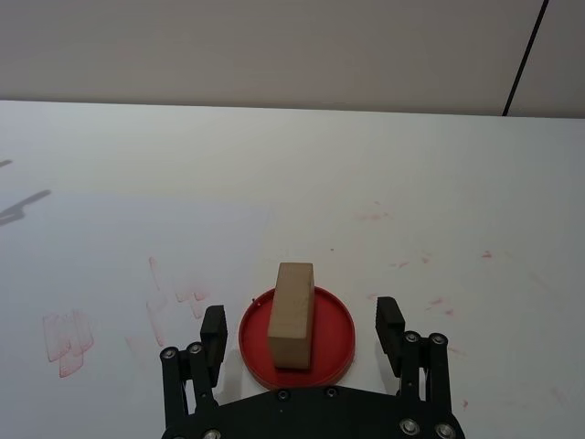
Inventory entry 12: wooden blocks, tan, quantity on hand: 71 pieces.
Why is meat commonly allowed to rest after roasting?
Resting allows the meat to retain more of its juices when it is carved.

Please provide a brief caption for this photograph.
Gripper above a marked white surface

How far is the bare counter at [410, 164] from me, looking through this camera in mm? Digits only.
346

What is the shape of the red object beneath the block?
Round

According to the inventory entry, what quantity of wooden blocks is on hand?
The entry lists 71 pieces on hand.

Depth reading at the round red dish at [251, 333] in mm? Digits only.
210

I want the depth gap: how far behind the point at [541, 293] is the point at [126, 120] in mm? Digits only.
178

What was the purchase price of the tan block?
Cannot be determined from the photo

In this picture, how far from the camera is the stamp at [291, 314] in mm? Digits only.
181

